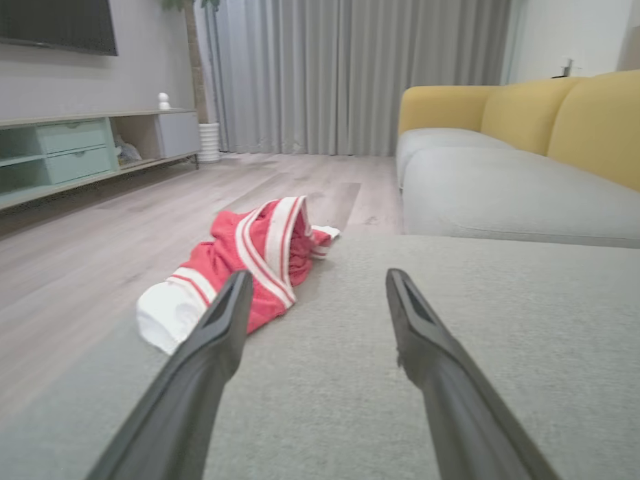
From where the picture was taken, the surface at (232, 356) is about 0.08 m away.
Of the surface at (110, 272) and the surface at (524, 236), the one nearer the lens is the surface at (524, 236).
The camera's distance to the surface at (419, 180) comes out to 1.12 m.
